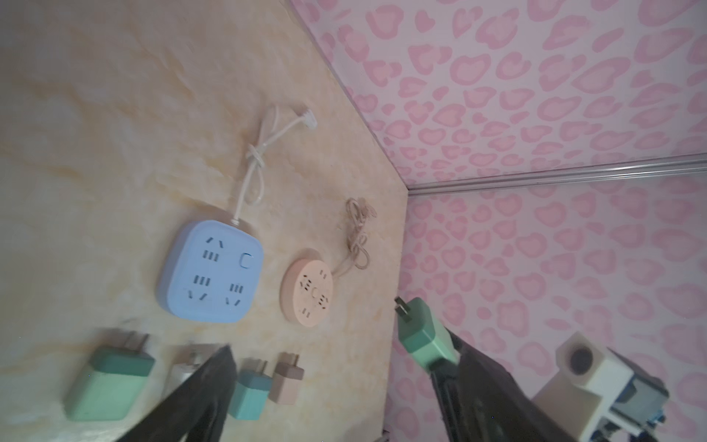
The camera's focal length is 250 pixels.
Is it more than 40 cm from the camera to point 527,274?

yep

